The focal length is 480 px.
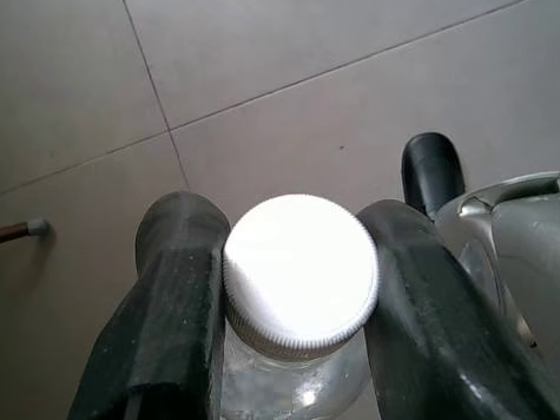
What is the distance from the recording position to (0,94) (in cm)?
72.8

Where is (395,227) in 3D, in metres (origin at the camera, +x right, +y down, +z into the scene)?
(0.020, 0.003, 0.085)

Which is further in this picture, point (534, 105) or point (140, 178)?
point (140, 178)

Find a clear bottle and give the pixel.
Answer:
(290, 385)

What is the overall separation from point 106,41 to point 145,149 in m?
0.16

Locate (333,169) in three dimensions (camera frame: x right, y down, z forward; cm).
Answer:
(7.2, -5.6, 65.7)

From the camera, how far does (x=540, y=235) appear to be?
206mm

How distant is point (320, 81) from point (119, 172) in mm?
323

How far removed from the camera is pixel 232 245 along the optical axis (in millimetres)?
83

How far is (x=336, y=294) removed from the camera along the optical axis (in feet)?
0.26

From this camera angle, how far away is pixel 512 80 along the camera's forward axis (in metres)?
0.60

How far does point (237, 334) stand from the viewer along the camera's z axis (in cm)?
8.7

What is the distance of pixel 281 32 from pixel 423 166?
0.844 feet

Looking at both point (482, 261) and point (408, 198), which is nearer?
point (482, 261)

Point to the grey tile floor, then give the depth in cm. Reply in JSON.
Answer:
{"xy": [349, 15], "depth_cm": 61.6}

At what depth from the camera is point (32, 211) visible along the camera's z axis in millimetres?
754

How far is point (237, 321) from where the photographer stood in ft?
0.27

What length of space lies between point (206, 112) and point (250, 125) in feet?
0.21

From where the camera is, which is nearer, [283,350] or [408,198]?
[283,350]
